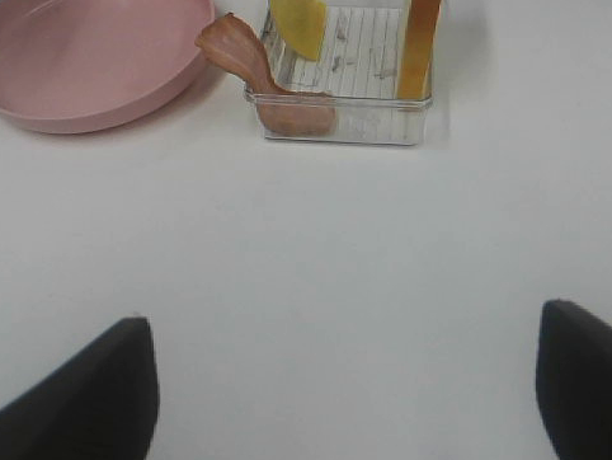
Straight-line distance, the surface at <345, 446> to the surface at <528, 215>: 19 centimeters.
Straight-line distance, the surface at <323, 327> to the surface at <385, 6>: 32 centimeters.
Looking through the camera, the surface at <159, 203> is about 45 centimeters away.
